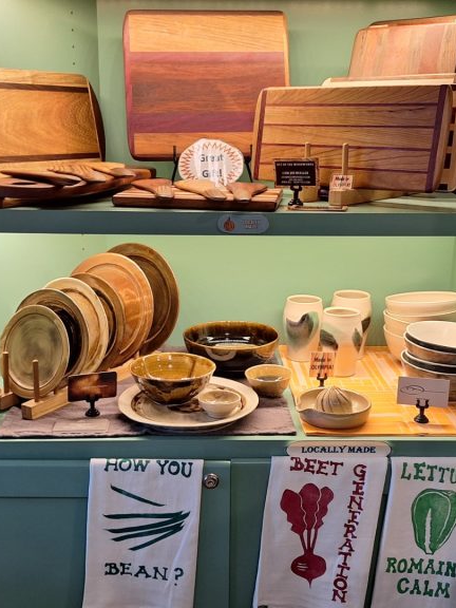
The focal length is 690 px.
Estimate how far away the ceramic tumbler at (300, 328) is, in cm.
181.6
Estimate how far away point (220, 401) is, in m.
1.562
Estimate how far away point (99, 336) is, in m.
1.641
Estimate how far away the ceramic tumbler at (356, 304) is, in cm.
183.9
